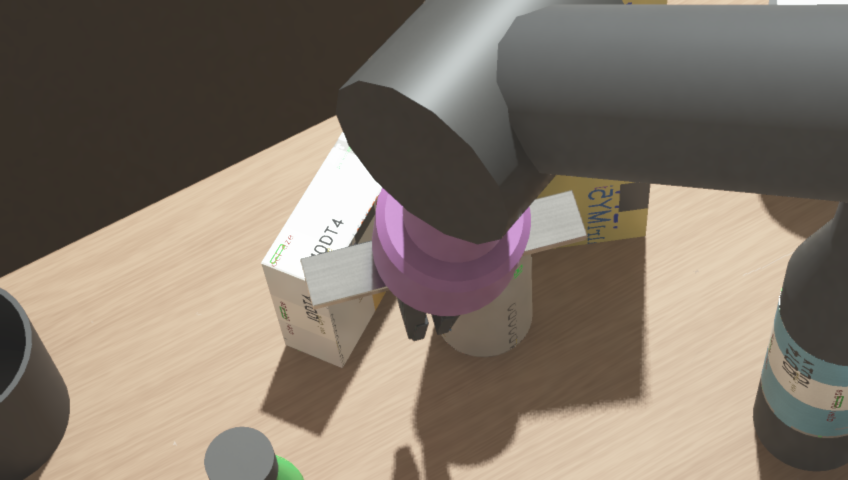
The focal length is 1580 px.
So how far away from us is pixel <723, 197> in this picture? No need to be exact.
About 90 centimeters.

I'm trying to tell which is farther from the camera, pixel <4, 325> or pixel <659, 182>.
Pixel <4, 325>.

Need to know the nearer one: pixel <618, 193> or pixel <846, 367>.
Pixel <846, 367>.

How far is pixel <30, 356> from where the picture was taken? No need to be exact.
About 79 centimeters.

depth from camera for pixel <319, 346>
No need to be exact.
About 85 centimeters.

